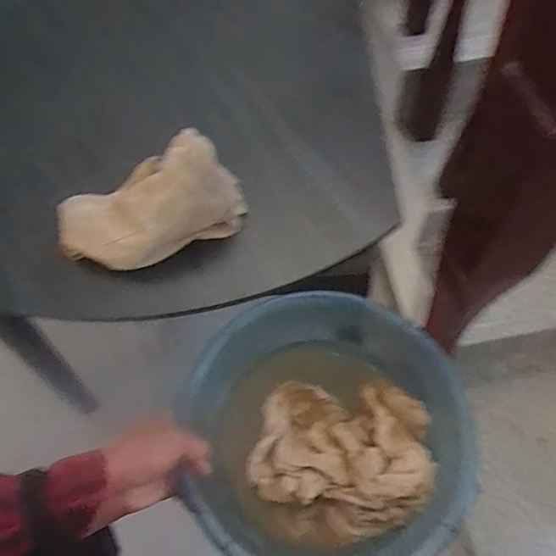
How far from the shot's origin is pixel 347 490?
482mm

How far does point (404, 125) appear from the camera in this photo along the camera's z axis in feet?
3.879

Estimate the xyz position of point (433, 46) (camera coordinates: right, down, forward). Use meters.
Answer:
(0.340, -0.506, 1.075)

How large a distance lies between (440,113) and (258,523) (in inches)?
39.36

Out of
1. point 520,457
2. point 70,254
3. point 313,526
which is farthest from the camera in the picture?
point 520,457

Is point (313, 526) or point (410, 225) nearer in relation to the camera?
point (313, 526)

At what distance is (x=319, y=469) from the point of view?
492mm

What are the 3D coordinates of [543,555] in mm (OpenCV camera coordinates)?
(590, 616, 1093)

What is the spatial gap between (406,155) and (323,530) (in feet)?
3.023

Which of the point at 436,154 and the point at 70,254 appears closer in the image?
the point at 70,254

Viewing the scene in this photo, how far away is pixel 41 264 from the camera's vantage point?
88.9cm

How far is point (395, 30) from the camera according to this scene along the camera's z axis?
3.971 ft

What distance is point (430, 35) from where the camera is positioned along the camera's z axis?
1063 mm

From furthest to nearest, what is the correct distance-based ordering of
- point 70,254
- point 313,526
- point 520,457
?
point 520,457
point 70,254
point 313,526

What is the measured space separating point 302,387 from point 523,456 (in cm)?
91.6

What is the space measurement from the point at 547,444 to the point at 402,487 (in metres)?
0.983

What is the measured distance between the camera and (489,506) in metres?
1.153

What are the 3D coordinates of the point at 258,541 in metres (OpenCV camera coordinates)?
(-0.020, 0.269, 0.503)

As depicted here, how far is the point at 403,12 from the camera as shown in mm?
1177

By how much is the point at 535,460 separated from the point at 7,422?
3.927 ft

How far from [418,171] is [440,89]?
18.8cm

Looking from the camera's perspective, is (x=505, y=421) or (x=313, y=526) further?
(x=505, y=421)

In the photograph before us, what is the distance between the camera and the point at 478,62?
1081 mm
